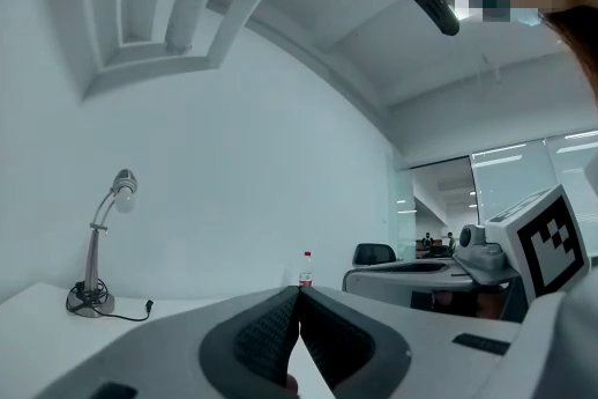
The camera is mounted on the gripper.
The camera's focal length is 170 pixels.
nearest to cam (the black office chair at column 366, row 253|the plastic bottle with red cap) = plastic bottle with red cap
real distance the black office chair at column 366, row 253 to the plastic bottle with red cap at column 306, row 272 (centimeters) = 71.1
